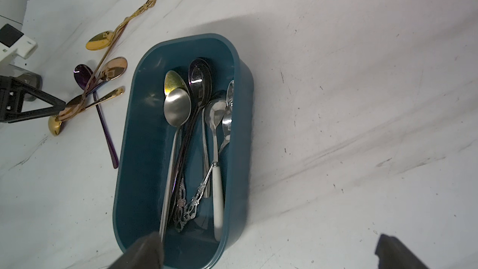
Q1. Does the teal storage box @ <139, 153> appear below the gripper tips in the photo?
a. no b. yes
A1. a

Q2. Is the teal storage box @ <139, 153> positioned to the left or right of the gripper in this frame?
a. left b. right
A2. a

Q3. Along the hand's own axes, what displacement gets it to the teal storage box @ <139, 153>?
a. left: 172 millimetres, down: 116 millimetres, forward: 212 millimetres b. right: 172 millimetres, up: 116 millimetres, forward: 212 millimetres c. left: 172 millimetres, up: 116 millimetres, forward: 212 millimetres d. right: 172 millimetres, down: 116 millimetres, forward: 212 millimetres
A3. a

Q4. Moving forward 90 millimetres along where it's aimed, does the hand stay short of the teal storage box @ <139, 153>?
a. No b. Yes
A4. b

